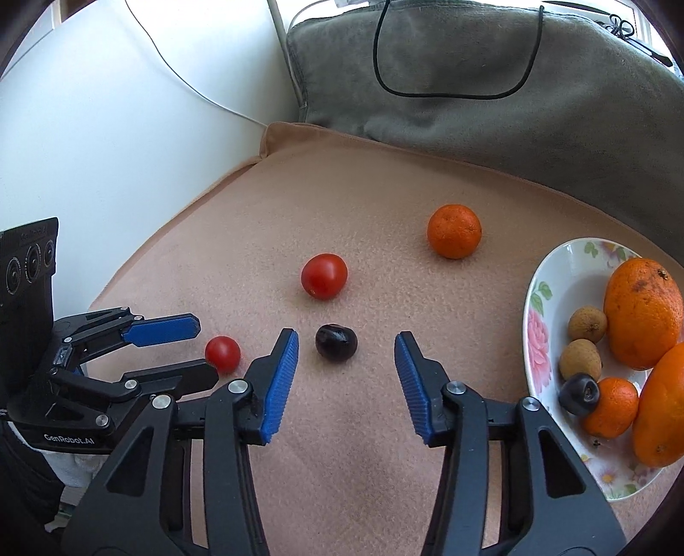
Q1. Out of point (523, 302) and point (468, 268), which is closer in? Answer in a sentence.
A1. Of point (523, 302) and point (468, 268), the shallower in depth is point (523, 302).

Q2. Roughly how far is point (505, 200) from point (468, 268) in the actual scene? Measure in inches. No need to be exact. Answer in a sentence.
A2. The straight-line distance between point (505, 200) and point (468, 268) is 4 inches.

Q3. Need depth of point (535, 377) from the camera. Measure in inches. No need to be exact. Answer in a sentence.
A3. Looking through the camera, point (535, 377) is about 4 inches away.

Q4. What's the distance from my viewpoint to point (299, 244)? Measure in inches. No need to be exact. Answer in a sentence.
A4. The camera sees point (299, 244) at a depth of 9 inches.

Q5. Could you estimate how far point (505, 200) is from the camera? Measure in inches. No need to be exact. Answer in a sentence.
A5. Point (505, 200) lies at roughly 8 inches from the camera.

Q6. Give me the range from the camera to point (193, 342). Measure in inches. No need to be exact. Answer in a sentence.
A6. From the viewpoint of this photo, point (193, 342) is 7 inches away.

